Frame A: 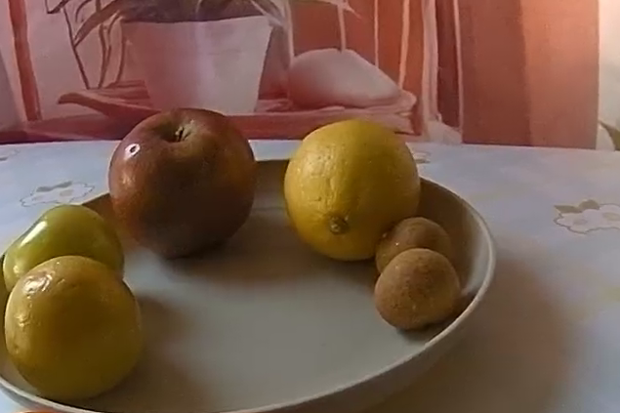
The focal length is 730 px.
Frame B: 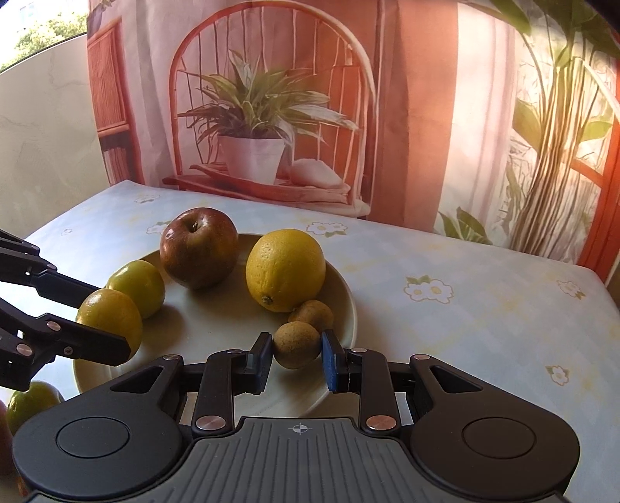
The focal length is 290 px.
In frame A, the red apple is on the left.
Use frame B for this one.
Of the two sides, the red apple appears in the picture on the left.
